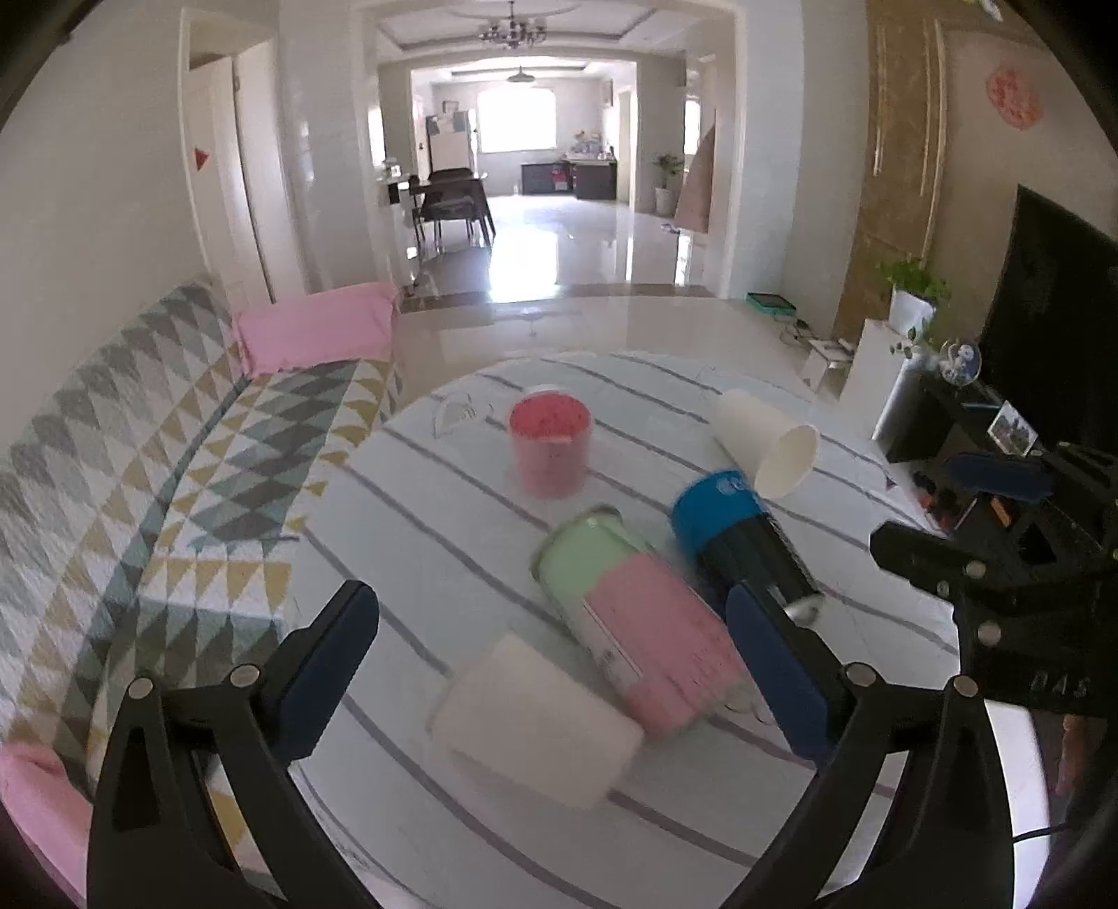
Prompt: To set a cup down right next to the white paper cup at <764, 440>, which side of the image should it go on, right or left?
Response: right

Prompt: From the camera, which is not to the right of the other, the pink cup at <549, 444> or the white paper cup at <764, 440>?
Response: the pink cup

